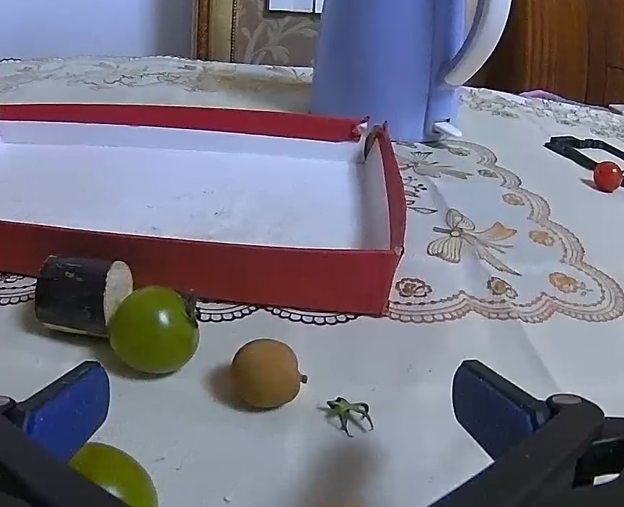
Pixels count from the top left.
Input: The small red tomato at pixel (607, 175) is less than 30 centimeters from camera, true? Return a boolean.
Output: False
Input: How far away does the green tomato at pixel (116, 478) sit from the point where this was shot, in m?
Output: 0.133 meters.
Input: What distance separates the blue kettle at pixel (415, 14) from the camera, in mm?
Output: 430 millimeters.
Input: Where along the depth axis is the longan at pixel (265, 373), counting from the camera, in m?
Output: 0.191 meters.
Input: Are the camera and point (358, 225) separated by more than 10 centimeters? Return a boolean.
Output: True
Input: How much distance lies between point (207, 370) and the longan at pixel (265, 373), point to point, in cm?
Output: 3.4 centimeters.
